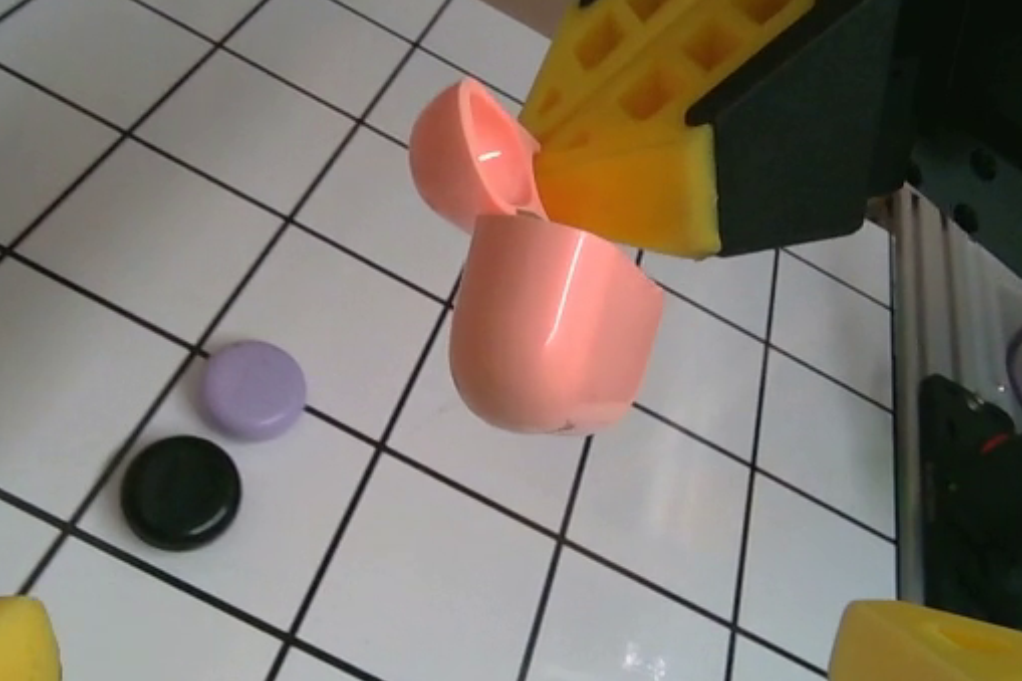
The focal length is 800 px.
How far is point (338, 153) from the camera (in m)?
0.48
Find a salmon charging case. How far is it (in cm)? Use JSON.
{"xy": [555, 318], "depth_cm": 11.0}
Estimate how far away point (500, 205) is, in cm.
12.0
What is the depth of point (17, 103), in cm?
42.0
